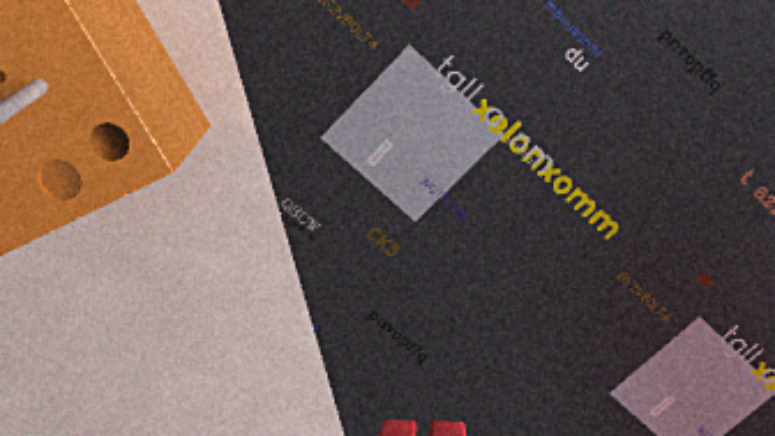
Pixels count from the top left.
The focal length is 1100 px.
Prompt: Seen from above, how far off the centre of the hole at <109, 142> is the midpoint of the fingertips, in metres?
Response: 0.183 m

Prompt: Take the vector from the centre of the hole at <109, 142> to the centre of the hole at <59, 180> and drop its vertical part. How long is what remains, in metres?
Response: 0.031 m

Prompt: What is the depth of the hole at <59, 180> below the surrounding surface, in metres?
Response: 0.004 m

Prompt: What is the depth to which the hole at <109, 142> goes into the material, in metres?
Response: 0.035 m

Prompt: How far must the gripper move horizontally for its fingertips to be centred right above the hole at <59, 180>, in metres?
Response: 0.214 m

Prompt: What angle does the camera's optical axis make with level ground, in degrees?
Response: 68°

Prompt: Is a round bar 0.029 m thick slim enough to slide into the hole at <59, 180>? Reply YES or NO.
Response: NO

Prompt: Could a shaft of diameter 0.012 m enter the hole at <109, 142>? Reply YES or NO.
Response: YES

